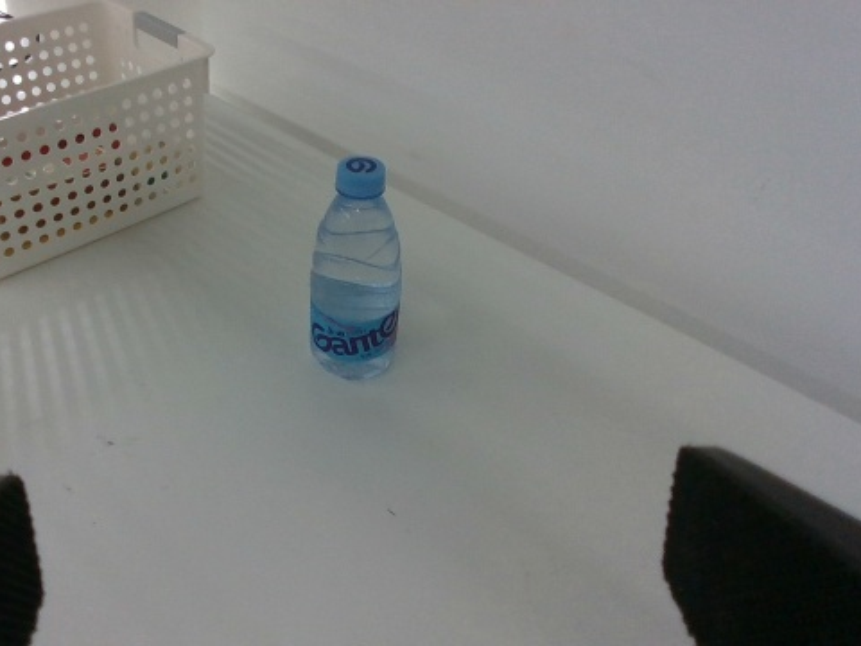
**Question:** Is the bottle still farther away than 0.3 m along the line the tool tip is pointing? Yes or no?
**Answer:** yes

